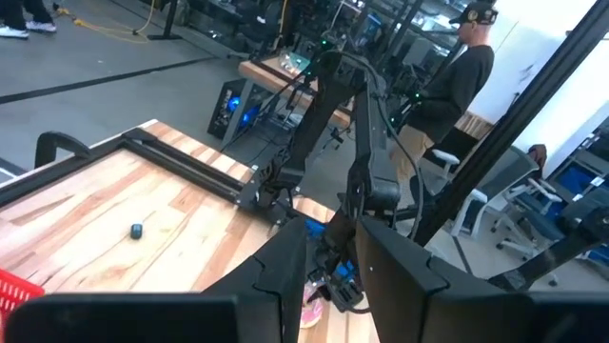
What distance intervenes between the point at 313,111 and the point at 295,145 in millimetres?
85

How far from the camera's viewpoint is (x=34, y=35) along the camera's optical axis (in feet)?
9.537

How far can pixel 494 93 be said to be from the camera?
4539mm

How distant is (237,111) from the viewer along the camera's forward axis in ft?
6.952

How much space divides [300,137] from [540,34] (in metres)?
4.787

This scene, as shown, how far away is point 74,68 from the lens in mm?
2757

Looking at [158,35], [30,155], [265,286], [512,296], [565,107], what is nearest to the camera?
[512,296]

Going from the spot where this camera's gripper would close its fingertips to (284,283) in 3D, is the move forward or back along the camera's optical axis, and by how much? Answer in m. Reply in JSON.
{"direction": "back", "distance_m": 0.048}

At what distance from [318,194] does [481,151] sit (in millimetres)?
2166

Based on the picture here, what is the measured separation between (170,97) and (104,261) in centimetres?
297.0

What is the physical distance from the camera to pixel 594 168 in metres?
3.820

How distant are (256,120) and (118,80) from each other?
4.521 ft

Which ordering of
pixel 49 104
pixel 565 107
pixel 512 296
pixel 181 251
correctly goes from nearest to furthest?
pixel 512 296, pixel 181 251, pixel 49 104, pixel 565 107

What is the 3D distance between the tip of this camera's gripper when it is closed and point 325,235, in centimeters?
41.0

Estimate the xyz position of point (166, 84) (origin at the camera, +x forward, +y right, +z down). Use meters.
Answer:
(3.331, -1.526, -0.978)

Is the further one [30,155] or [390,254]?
[30,155]

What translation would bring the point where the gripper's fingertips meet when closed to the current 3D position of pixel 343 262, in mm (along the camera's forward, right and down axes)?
(395, 50, 125)

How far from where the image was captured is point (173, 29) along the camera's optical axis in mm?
5060

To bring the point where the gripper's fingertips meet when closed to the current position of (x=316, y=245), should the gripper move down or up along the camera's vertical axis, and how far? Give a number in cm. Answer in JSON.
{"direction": "down", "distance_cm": 10.0}

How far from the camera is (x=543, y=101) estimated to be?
56.4 cm

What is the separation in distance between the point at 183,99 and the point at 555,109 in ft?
14.376

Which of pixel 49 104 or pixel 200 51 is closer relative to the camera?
pixel 49 104

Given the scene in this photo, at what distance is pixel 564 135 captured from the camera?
3755 millimetres

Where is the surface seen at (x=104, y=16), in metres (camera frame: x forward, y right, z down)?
(4.242, -2.816, -2.194)

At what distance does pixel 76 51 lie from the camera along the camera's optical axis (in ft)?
9.876

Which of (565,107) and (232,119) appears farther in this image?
(565,107)

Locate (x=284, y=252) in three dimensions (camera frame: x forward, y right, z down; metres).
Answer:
(0.076, -0.006, 0.019)
